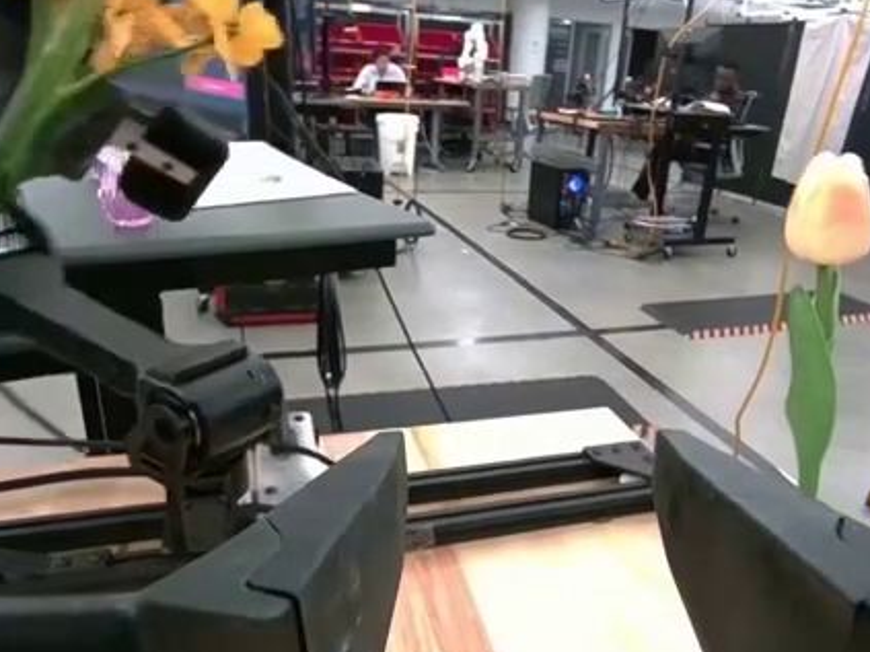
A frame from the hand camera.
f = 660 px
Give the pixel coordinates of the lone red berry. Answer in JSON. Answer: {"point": null}
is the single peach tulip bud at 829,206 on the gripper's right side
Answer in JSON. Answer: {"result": true}
